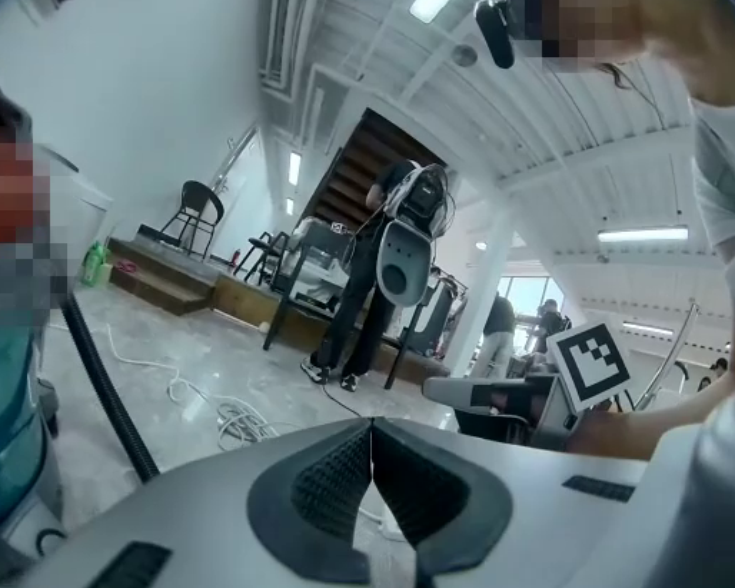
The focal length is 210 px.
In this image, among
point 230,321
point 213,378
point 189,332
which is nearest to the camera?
point 213,378

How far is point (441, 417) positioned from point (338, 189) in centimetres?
321.5

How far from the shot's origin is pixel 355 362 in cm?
122.4

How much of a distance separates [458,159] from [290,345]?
276.5 cm

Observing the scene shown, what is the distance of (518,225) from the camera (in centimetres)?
288.8

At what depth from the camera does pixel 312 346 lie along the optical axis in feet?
5.823

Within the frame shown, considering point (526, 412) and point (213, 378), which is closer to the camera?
point (526, 412)

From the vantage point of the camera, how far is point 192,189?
5.535ft

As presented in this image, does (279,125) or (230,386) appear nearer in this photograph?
(230,386)

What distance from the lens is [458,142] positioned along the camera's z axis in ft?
7.417

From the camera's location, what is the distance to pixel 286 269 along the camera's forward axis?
2550mm

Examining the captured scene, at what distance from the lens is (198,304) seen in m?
1.282

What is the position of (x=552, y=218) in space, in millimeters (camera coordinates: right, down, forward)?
(2736, -1189, 2590)

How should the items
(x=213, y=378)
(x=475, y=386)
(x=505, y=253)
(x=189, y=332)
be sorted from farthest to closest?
(x=505, y=253)
(x=189, y=332)
(x=213, y=378)
(x=475, y=386)

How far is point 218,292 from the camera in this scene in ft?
5.054

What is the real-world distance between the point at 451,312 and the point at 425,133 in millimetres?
2316

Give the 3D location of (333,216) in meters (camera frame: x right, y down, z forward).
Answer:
(-0.566, -1.313, 3.583)

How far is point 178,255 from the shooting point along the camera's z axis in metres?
1.537

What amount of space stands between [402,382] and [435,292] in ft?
4.299

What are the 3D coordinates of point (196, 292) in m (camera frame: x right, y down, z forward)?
(-1.223, -0.032, 1.330)

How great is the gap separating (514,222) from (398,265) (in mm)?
2548

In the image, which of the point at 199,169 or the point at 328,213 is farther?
the point at 328,213

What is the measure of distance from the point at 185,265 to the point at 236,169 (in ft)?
6.913
